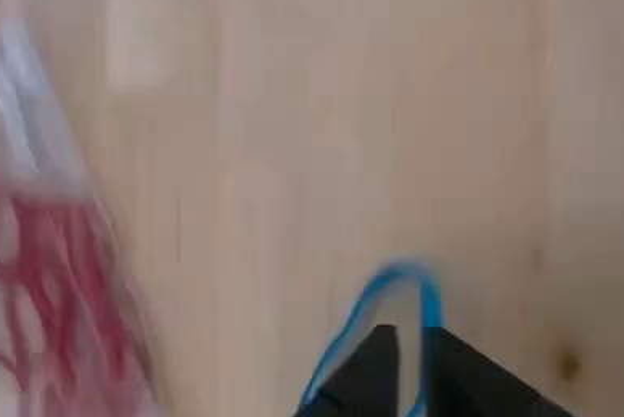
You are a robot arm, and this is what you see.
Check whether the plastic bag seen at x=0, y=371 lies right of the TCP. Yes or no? no
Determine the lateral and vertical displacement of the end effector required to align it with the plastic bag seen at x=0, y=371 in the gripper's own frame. You'd move 0.139 meters to the left and 0.042 meters down.
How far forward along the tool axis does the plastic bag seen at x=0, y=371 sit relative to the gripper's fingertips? About 0.059 meters along the axis.
